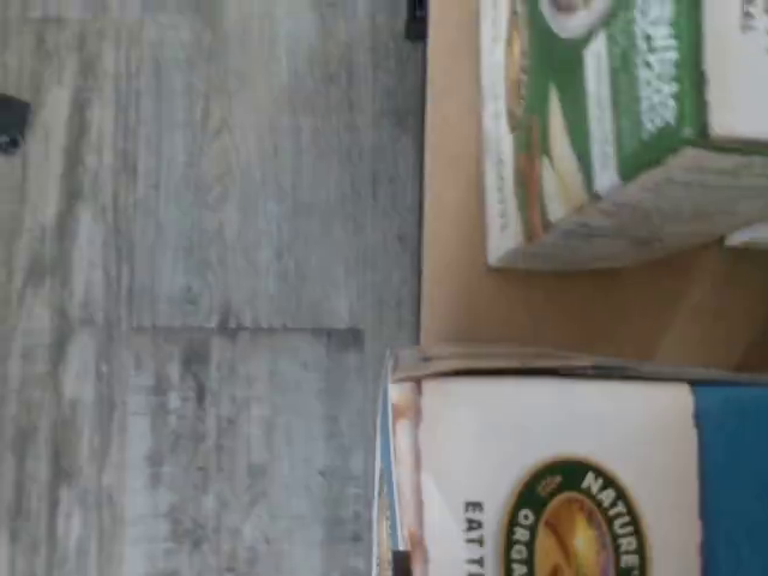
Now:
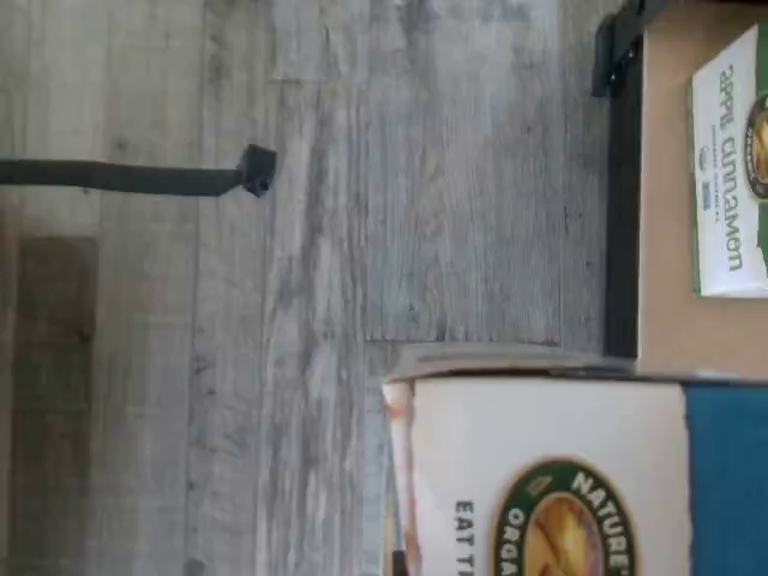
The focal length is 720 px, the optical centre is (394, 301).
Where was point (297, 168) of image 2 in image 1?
[53, 122]
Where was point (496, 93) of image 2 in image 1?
[293, 34]
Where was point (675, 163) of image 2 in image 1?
[464, 109]
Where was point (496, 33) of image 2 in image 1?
out of view
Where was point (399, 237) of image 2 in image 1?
[175, 204]
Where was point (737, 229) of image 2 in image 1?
[502, 181]
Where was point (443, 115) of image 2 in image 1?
[230, 60]
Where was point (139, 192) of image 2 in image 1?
out of view
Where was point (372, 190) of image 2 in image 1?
[144, 148]
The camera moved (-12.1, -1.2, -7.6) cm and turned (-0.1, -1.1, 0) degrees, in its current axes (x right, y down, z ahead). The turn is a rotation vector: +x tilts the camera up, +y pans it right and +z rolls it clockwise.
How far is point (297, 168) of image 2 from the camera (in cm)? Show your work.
Same point in image 1: (53, 122)
Lens distortion: small
Corrected for the turn = (53, 122) rotated by (0.1, 1.1, 0) degrees = (70, 122)
Disparity in x = 70 - 297 = -227 px
Pixels from centre = 70 - 394 = -324 px
Depth = (focal length * move right - pixels from centre * move ahead) / disparity = (720 * (-12.1) - (-324) * (-7.6)) / (-227) = (-8712 - 2462.4) / (-227) = -11174.4 / (-227) = 49.2 cm
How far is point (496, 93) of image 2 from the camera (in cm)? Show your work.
Same point in image 1: (293, 34)
Lens distortion: small
Corrected for the turn = (293, 34) rotated by (0.1, 1.1, 0) degrees = (307, 33)
Disparity in x = 307 - 496 = -189 px
Pixels from centre = 307 - 394 = -87 px
Depth = (focal length * move right - pixels from centre * move ahead) / disparity = (720 * (-12.1) - (-87) * (-7.6)) / (-189) = (-8712 - 661.2) / (-189) = -9373.2 / (-189) = 49.6 cm
